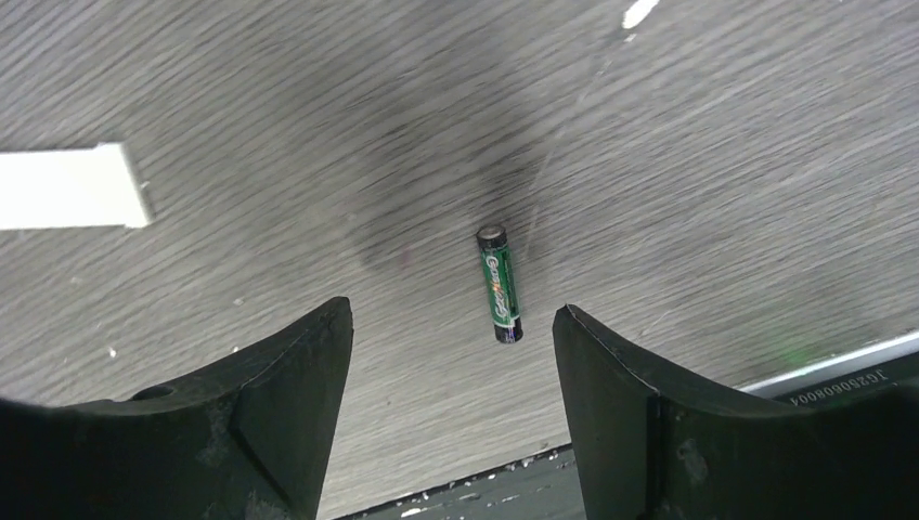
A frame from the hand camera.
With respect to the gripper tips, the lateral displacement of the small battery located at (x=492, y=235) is 0.5 in to the right.
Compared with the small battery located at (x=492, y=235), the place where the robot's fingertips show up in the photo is lower.
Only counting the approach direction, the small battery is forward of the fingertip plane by 0.9 in.
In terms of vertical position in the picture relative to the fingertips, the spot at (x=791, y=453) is further down.
